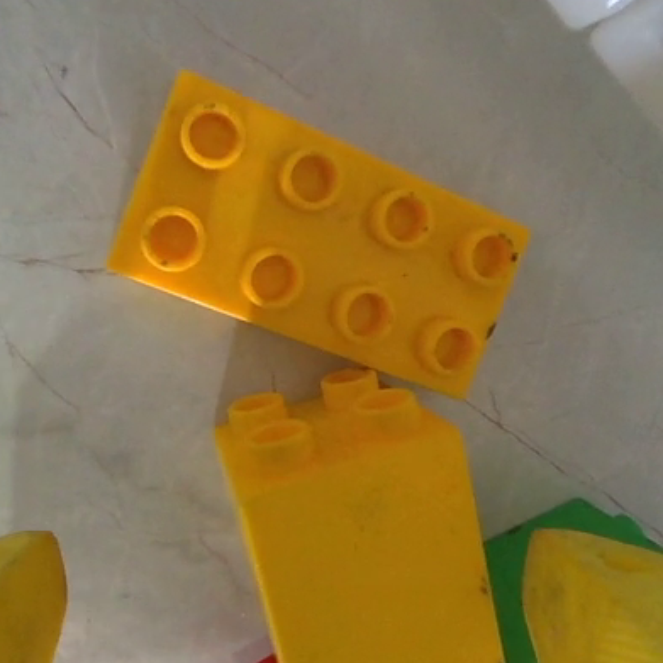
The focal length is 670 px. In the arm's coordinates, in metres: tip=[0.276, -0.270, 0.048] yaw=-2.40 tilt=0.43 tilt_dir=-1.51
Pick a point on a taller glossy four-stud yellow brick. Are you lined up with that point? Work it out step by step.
Taller glossy four-stud yellow brick: at (365, 570)
Where the gripper would land: (292, 568)
Error right in the image ≈ 0.009 m
Error up in the image ≈ 0.001 m
Image right, in the arm's axes = (cos(yaw), sin(yaw)) = (cos(-2.40), sin(-2.40)) = (-0.737, -0.675)
Image up, in the arm's axes = (-sin(yaw), cos(yaw)) = (0.675, -0.737)
Move = error right · image right + error up · image up = 0.009 · (-0.737, -0.675) + 0.001 · (0.675, -0.737) = (-0.006, -0.007) m
Goal = tip + move = (0.276, -0.270) + (-0.006, -0.007) = (0.270, -0.277) m
Distance to move = √((-0.006)² + (-0.007)²) = 0.009 m
Lined up (within 0.02 m)? 0.009 < 0.02, so yes
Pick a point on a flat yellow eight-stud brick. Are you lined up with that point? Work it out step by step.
Flat yellow eight-stud brick: at (323, 255)
Where the gripper would land: (292, 568)
Error right in the image ≈ 0.009 m
Error up in the image ≈ 0.043 m
Image right, in the arm's axes = (cos(yaw), sin(yaw)) = (cos(-2.40), sin(-2.40)) = (-0.737, -0.675)
Image up, in the arm's axes = (-sin(yaw), cos(yaw)) = (0.675, -0.737)
Move = error right · image right + error up · image up = 0.009 · (-0.737, -0.675) + 0.043 · (0.675, -0.737) = (0.022, -0.038) m
Goal = tip + move = (0.276, -0.270) + (0.022, -0.038) = (0.298, -0.308) m
Distance to move = √(0.022² + (-0.038)²) = 0.044 m
Lined up (within 0.02 m)? 0.044 ≥ 0.02, so no
